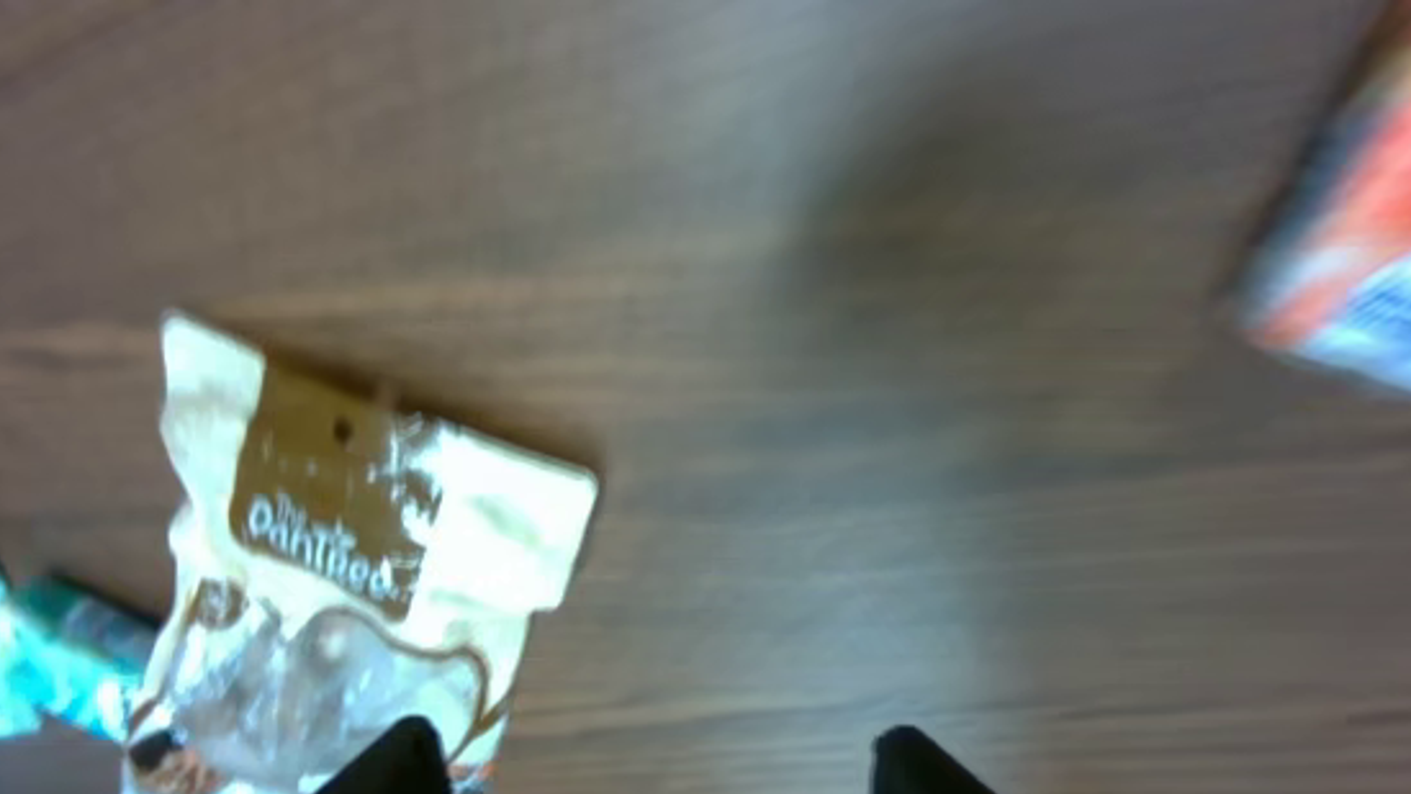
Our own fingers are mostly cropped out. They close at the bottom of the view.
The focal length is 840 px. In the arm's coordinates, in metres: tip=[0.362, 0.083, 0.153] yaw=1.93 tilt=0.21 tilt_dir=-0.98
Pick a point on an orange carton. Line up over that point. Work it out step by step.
Orange carton: pixel (1384, 294)
Where the gripper would land: (798, 329)
Error right in the picture ≈ 0.124 m
Error up in the picture ≈ 0.025 m
Picture right, in the arm's axes = (cos(yaw), sin(yaw)) = (cos(1.93), sin(1.93)) = (-0.352, 0.936)
Picture up, in the arm's axes = (-sin(yaw), cos(yaw)) = (-0.936, -0.352)
Move = error right × picture right + error up × picture up = 0.124 × (-0.352, 0.936) + 0.025 × (-0.936, -0.352) = (-0.067, 0.107) m
Goal = tip + move = (0.362, 0.083) + (-0.067, 0.107) = (0.295, 0.190) m
Length of the move = √((-0.067)² + 0.107²) = 0.126 m
Already lined up (within 0.02 m)? 0.126 ≥ 0.02, so no
